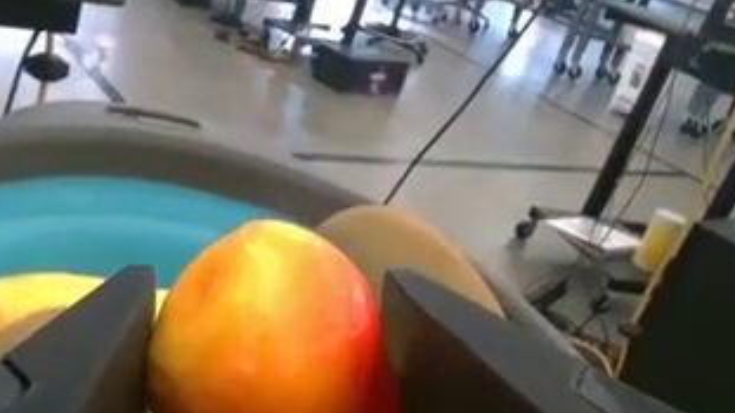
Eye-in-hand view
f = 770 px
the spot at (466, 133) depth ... 4.377 metres
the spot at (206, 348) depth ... 0.084 metres
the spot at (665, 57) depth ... 2.976 metres
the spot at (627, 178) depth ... 3.994 metres
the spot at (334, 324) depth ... 0.089 metres
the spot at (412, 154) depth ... 3.802 metres
